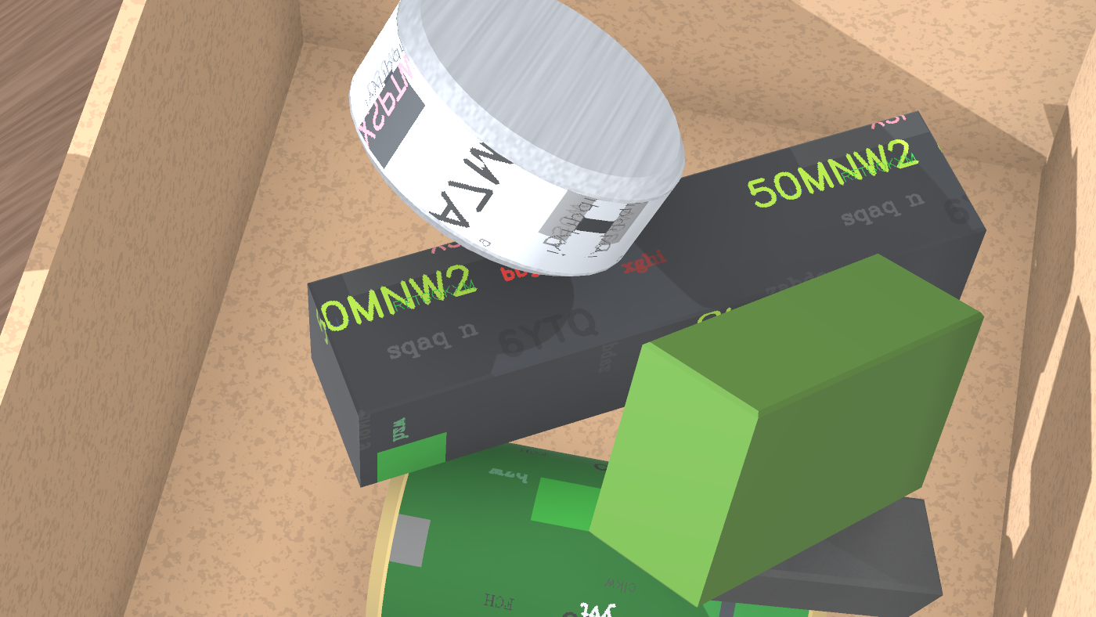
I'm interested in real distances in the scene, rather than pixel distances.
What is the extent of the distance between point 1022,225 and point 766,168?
145mm

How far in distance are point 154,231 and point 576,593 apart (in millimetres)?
150

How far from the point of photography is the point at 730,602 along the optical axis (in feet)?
2.010

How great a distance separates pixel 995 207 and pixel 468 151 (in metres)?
0.253

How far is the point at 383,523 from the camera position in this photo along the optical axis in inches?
24.54

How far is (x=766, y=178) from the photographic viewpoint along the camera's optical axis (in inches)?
25.11

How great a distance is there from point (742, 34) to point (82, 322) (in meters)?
0.251

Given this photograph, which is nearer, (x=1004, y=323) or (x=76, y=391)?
(x=76, y=391)

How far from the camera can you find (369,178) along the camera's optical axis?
75.3 cm

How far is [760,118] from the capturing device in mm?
765

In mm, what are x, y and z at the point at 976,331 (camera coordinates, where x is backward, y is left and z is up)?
(-580, -107, -6)

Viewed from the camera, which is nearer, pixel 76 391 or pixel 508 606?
pixel 76 391

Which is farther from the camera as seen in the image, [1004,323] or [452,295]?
[1004,323]

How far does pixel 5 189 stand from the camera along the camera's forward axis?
0.751 meters

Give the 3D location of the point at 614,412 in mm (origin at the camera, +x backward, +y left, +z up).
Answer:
(-712, -20, -32)

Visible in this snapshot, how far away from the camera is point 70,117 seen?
0.765 m

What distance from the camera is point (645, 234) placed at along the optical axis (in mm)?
625

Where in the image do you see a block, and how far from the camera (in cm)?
(781,424), 52.0 cm
